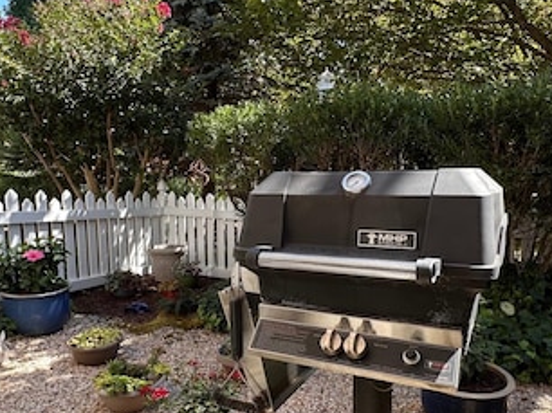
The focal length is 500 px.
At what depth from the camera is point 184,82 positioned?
648 cm

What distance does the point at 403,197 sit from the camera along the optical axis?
1.31 metres

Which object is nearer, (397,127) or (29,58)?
(397,127)

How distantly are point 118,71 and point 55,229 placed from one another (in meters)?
2.02

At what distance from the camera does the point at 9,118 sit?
5.80 meters

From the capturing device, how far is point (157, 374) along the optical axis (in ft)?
10.2

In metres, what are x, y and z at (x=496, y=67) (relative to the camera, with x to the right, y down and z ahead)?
(3.00, -1.88, 7.03)

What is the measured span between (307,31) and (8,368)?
5979 mm

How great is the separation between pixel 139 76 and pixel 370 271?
209 inches

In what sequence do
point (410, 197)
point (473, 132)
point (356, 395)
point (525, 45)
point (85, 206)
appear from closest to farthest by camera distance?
point (410, 197) → point (356, 395) → point (473, 132) → point (85, 206) → point (525, 45)

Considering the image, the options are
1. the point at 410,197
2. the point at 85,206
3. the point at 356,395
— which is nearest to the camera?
the point at 410,197

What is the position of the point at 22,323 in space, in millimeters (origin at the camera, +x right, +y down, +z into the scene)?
(-2161, 1002, 4117)

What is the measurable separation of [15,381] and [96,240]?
2.41 meters

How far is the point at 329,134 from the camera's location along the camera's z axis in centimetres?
430

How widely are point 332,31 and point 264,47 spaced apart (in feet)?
4.48

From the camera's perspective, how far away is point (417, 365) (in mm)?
1207

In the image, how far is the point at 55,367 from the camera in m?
3.50

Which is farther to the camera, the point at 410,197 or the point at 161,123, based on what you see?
the point at 161,123

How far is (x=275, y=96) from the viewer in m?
8.14

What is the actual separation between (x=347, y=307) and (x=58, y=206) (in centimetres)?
440

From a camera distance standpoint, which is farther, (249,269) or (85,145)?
(85,145)

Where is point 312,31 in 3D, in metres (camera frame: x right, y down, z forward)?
(0.52, -2.53, 7.45)

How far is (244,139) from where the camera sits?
486cm
